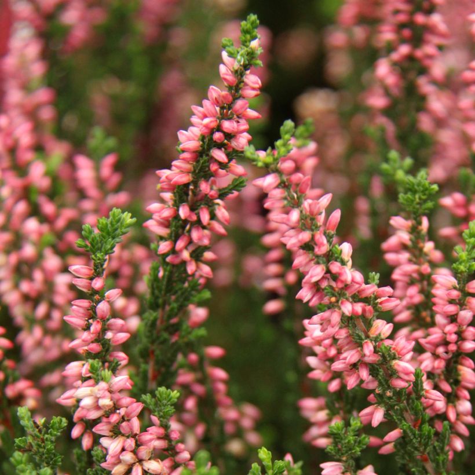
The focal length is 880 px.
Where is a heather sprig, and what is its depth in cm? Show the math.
Position in the image: (192, 248)
Opposite edges: (192, 435), (251, 15)
Size in the image = √((251 − 192)² + (435 − 15)²) = 424 px
True size ≈ 6.8 cm
Depth = focal length × true size / size in the image = 880 × 6.8 / 424 = 14.1 cm
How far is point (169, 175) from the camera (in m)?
0.134
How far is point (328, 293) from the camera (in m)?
0.128
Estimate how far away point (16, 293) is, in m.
0.169
